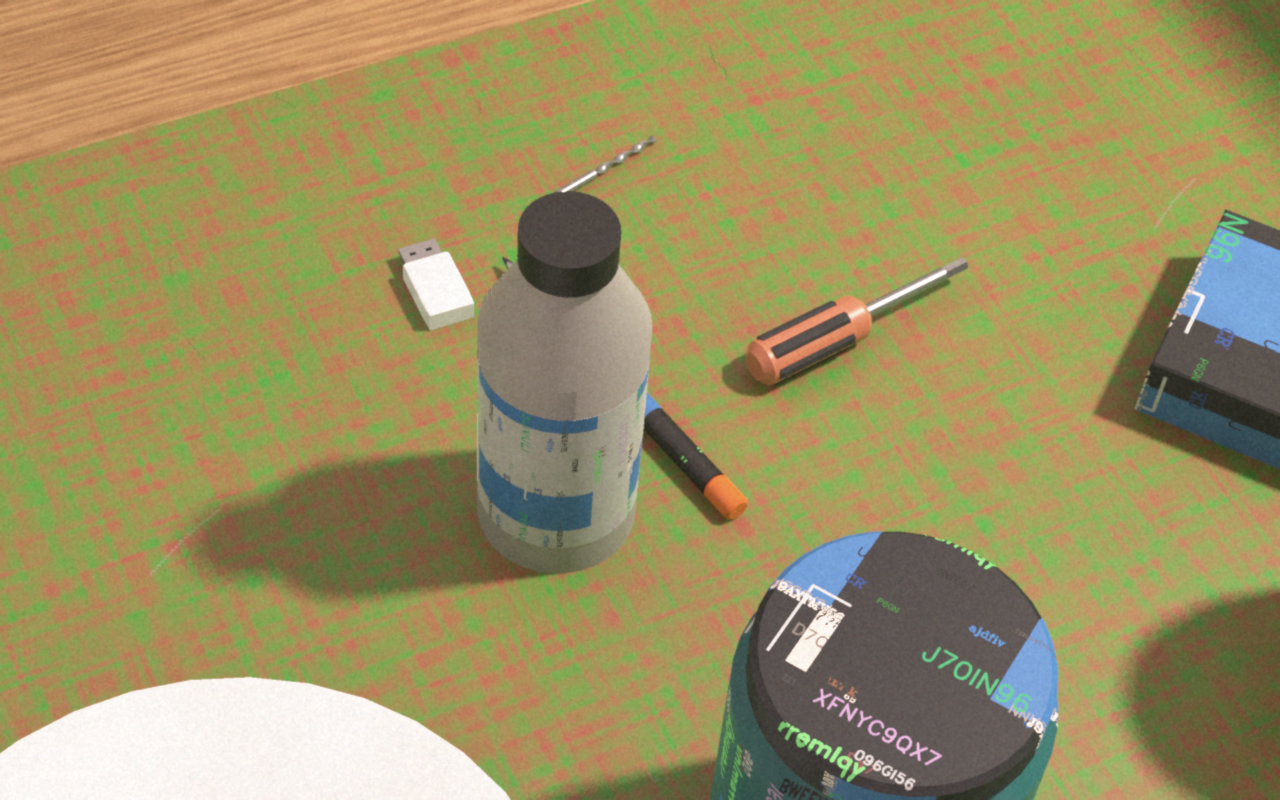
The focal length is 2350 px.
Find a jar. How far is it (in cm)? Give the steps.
Pixel: (889, 680)
Edge pixels: (732, 665), (1057, 665)
Span in pixels = 1057 - 732 = 325 px
Physical span ≈ 8.6 cm
Distance from the camera = focal length · physical span / span in pixels = 2350 · 8.6 / 325 = 62.2 cm
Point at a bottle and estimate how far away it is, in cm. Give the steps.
Pixel: (561, 390)
Edge pixels: (477, 379), (646, 384)
Span in pixels = √((646 - 477)² + (384 - 379)²) = 169 px
Physical span ≈ 5.2 cm
Distance from the camera = focal length · physical span / span in pixels = 2350 · 5.2 / 169 = 72.3 cm
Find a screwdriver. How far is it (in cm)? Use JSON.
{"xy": [828, 330], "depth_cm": 82.3}
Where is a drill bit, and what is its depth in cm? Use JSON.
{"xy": [605, 166], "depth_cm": 88.5}
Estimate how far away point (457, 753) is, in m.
0.711
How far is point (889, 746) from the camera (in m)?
0.602
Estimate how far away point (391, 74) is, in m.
0.912
